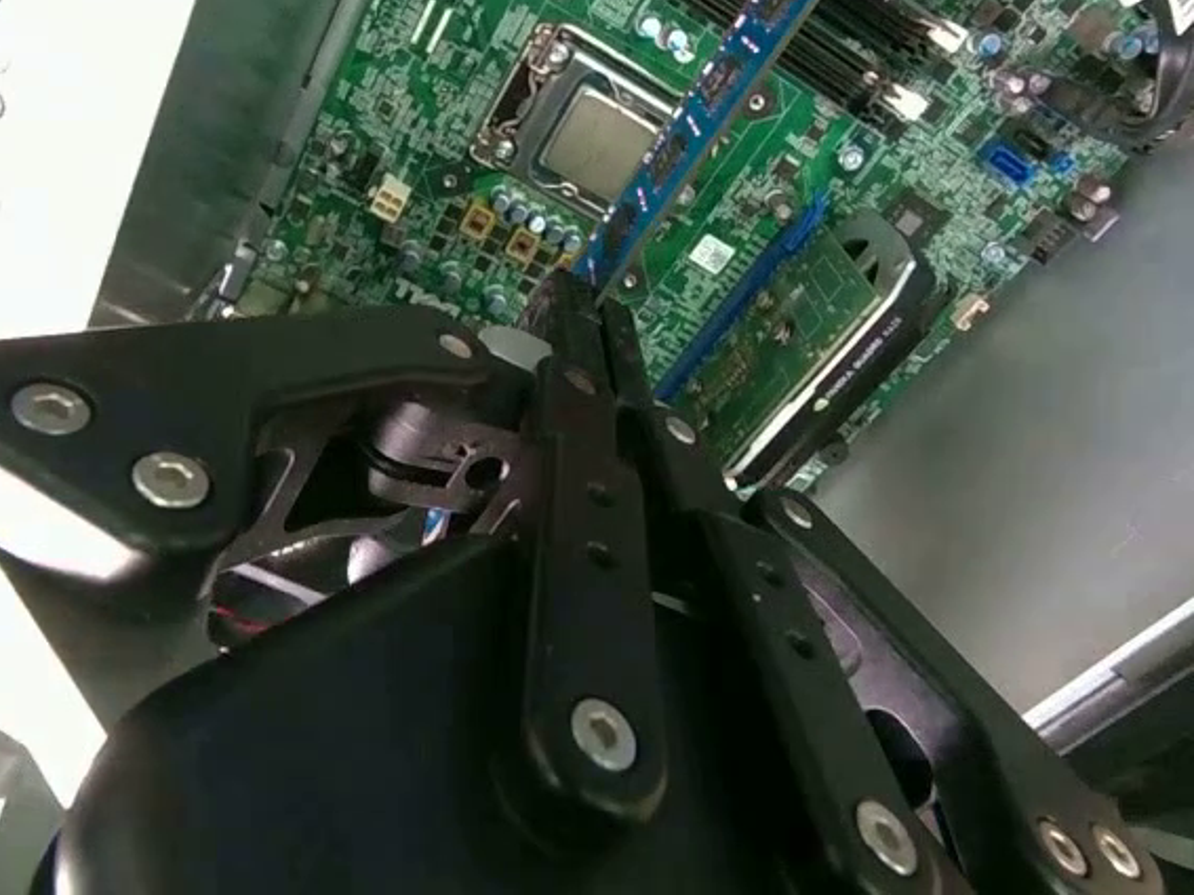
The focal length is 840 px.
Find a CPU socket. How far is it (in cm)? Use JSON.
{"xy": [578, 114], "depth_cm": 27.3}
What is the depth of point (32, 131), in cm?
14.4
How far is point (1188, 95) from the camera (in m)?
0.212
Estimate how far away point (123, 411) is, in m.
0.078
